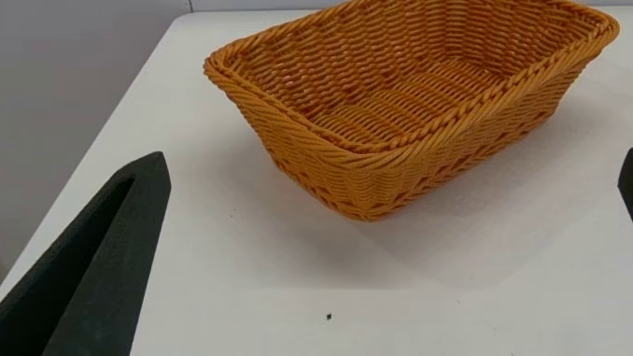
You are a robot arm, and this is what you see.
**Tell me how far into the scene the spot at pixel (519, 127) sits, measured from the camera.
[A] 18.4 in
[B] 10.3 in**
A

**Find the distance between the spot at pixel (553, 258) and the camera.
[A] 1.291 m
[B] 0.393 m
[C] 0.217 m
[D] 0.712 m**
B

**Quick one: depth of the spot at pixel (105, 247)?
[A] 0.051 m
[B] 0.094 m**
B

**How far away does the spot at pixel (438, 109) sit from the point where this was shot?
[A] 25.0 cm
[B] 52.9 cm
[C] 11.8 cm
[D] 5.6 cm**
B

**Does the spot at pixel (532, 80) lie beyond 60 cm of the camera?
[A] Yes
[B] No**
B

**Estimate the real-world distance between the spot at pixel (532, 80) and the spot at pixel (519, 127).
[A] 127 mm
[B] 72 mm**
B

